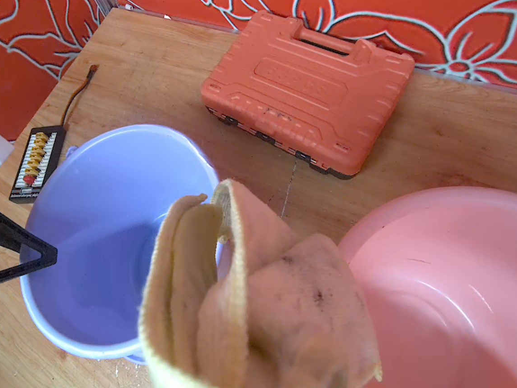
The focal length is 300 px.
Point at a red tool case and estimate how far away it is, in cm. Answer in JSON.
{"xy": [306, 89], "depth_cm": 44.6}
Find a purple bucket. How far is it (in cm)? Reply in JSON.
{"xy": [106, 200], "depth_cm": 38.5}
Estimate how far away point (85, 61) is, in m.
0.67
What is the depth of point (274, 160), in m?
0.48
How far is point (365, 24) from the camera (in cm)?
48.9
